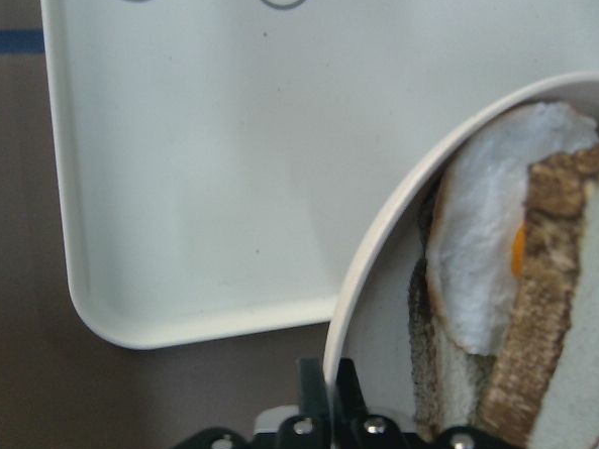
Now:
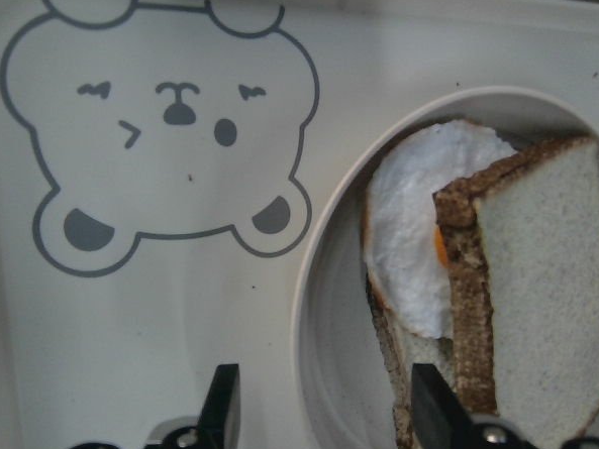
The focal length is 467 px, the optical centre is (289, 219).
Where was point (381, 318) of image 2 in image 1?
moved
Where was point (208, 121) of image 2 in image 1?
out of view
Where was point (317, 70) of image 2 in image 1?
out of view
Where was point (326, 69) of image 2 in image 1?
out of view
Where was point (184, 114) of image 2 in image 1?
out of view
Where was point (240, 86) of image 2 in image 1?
out of view
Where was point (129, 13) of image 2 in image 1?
out of view
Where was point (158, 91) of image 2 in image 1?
out of view
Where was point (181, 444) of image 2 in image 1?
on the gripper
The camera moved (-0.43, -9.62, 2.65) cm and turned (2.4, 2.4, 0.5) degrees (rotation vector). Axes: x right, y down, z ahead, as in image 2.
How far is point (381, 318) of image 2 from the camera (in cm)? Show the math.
In image 1: it moved, so can't triangulate
Estimated depth ≈ 20.9 cm
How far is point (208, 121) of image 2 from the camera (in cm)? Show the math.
In image 1: out of view, so can't triangulate
Estimated depth ≈ 18.7 cm
